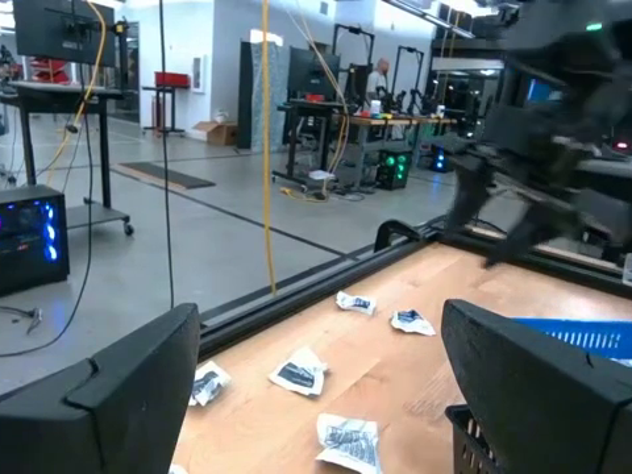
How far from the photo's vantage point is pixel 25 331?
1.528 m

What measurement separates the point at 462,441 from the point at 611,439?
24.1cm

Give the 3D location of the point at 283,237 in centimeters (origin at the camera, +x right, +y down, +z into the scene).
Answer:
(-21.4, 0.5, 274.1)

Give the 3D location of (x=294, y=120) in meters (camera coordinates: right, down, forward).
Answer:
(-0.215, -1.103, 4.045)

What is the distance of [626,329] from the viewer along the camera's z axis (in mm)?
430

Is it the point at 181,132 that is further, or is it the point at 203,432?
the point at 181,132

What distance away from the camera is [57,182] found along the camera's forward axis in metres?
3.075

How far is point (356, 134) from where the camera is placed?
13.389 ft

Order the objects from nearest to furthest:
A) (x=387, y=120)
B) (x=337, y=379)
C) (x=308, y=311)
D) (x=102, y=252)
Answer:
(x=337, y=379), (x=308, y=311), (x=102, y=252), (x=387, y=120)

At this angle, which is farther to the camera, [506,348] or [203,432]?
[203,432]

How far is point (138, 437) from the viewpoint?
69 mm

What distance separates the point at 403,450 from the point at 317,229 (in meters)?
2.623

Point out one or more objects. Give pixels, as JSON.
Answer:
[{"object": "blue bin", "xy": [605, 345]}]

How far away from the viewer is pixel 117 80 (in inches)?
93.79

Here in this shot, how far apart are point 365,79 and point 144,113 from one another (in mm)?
2705

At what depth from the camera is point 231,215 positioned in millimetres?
3031

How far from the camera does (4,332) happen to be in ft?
4.931

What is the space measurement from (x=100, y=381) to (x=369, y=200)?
12.432 feet
